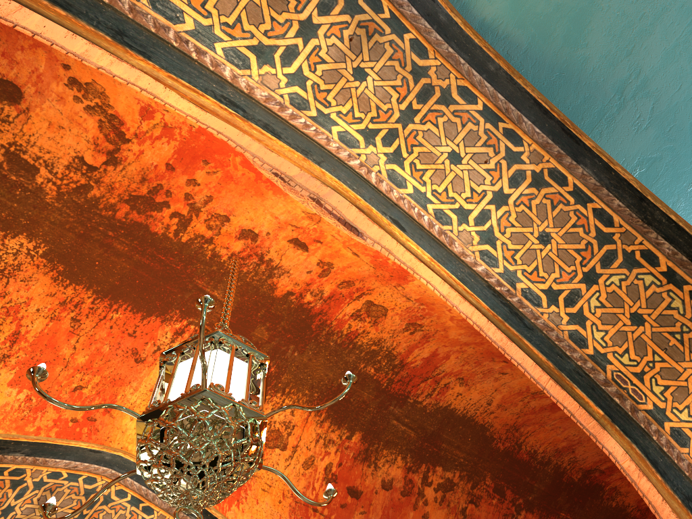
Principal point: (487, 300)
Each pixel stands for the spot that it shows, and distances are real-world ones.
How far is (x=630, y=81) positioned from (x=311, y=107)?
1.91m

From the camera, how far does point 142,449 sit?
7.20 feet

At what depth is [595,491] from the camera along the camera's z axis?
6.36 metres

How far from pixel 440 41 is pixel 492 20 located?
13.1 inches

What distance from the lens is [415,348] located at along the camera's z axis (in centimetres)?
480

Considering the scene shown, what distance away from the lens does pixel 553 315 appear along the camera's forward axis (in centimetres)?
332

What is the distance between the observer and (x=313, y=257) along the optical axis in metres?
4.11

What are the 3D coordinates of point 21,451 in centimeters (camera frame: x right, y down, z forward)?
(-255, 83, 318)

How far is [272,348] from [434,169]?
2040 millimetres

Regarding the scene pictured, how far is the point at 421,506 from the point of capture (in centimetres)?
500

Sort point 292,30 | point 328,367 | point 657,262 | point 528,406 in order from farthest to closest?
point 528,406 → point 328,367 → point 657,262 → point 292,30

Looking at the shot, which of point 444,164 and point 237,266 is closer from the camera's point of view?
point 444,164

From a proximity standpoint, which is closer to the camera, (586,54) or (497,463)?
(586,54)

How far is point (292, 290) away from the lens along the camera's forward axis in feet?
14.1

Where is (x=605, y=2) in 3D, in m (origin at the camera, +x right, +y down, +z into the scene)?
(0.66, -1.70, 3.28)

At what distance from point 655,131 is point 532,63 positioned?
98cm

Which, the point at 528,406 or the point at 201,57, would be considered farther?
the point at 528,406

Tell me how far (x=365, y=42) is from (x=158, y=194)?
184 centimetres

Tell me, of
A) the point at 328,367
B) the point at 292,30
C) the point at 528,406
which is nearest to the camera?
the point at 292,30

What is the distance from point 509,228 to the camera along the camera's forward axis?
330 centimetres

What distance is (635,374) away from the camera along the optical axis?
3184 millimetres

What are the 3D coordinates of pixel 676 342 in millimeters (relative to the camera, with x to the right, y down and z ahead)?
(1044, 229, 3129)

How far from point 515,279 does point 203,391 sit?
69.2 inches
